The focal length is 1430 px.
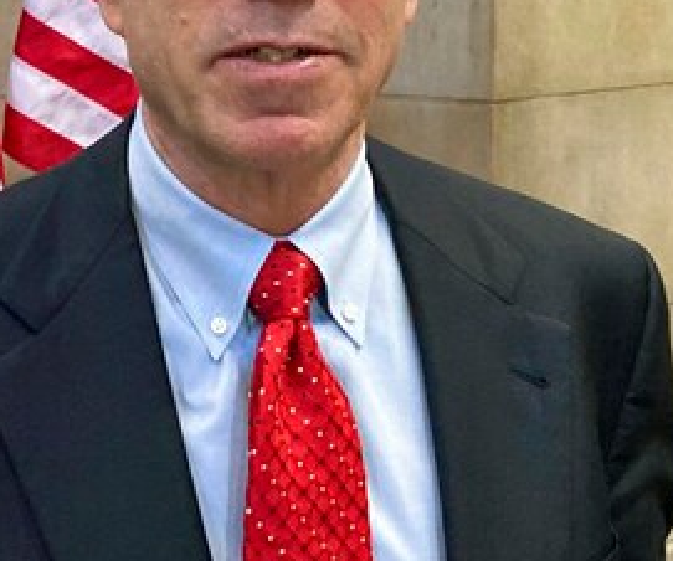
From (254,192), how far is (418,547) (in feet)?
1.29

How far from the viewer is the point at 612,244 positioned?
1728mm

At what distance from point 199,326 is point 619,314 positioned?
0.52 metres

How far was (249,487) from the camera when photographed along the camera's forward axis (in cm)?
137

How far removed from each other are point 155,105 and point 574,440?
569 mm

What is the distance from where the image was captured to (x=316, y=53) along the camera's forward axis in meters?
1.36

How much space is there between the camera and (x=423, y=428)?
1.52 metres

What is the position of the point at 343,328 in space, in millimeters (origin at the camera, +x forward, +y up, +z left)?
(1501, -50, -7)

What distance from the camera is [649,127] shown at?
3.93 m

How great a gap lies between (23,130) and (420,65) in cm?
103

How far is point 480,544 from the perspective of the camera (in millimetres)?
1452

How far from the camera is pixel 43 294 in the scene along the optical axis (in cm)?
140

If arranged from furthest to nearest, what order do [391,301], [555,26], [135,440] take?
[555,26] > [391,301] > [135,440]

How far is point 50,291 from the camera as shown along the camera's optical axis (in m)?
1.40

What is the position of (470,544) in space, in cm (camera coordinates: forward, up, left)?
(145, -26, -13)

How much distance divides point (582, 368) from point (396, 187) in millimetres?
290

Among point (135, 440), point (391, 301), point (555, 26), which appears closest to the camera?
point (135, 440)

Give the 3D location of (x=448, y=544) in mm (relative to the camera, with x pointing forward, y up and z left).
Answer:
(1451, -260, -109)

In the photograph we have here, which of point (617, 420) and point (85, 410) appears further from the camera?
point (617, 420)

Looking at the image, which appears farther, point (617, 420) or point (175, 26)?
point (617, 420)

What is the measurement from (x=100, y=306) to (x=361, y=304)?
0.94 feet

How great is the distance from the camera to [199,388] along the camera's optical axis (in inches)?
56.3

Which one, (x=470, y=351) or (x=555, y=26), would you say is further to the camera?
(x=555, y=26)
